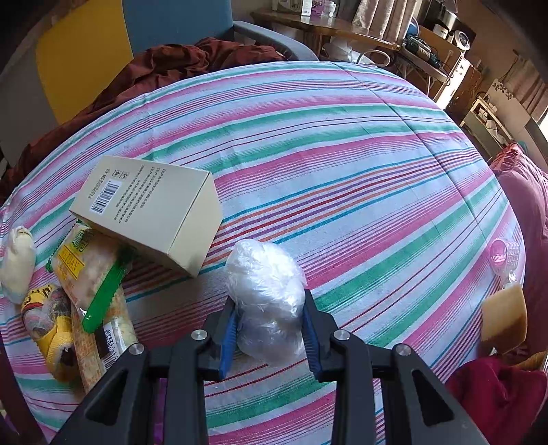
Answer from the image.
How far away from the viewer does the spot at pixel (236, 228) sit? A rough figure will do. 15 centimetres
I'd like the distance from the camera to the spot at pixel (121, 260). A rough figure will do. 10 centimetres
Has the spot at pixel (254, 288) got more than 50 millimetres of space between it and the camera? Yes
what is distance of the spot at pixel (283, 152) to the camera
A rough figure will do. 18 centimetres
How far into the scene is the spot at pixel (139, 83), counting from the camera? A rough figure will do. 27 centimetres
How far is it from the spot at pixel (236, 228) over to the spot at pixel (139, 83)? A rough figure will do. 40 centimetres
